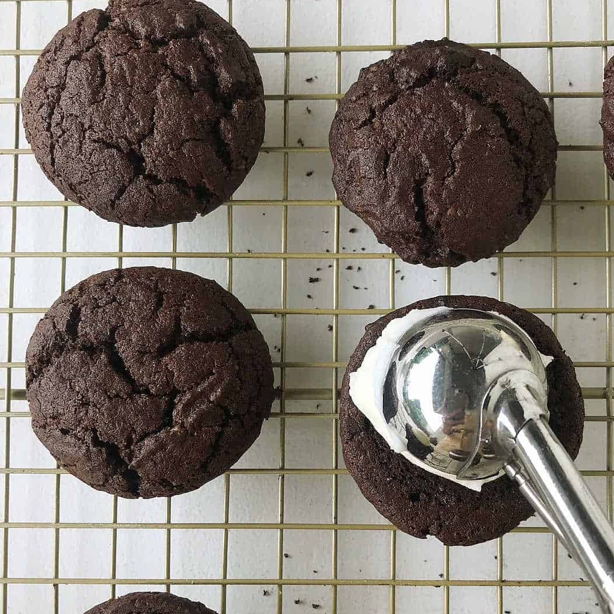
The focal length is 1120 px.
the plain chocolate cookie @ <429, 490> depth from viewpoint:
27.0 cm
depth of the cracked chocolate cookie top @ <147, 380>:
26.9 cm
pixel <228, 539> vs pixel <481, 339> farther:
Pixel <228, 539>
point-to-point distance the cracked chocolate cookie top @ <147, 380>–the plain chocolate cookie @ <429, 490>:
7.2 cm
